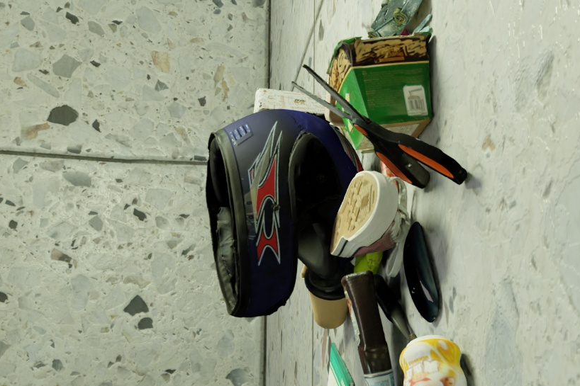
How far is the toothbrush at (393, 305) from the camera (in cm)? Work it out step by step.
Opposite edges: (373, 275), (410, 341)
True size across the view: about 9.9 cm
Size in the image = sqrt((410 - 373)^2 + (341 - 275)^2) = 76 px
Focal length: about 650 px
Depth = focal length * true size / size in the image = 650 * 9.9 / 76 = 84.7 cm
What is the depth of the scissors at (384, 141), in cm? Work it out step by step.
Opposite edges: (293, 82), (444, 176)
True size across the view: about 19.1 cm
Size in the image = sqrt((444 - 293)^2 + (176 - 82)^2) = 178 px
Depth = focal length * true size / size in the image = 650 * 19.1 / 178 = 69.7 cm
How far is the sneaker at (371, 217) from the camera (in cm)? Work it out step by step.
Opposite edges: (377, 171), (353, 258)
True size across the view: about 11.5 cm
Size in the image = sqrt((377 - 353)^2 + (258 - 171)^2) = 90 px
Depth = focal length * true size / size in the image = 650 * 11.5 / 90 = 83.1 cm
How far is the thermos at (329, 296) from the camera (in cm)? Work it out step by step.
Opposite edges: (337, 271), (337, 327)
True size across the view: about 10.1 cm
Size in the image = 327 - 271 = 56 px
Depth = focal length * true size / size in the image = 650 * 10.1 / 56 = 117.2 cm
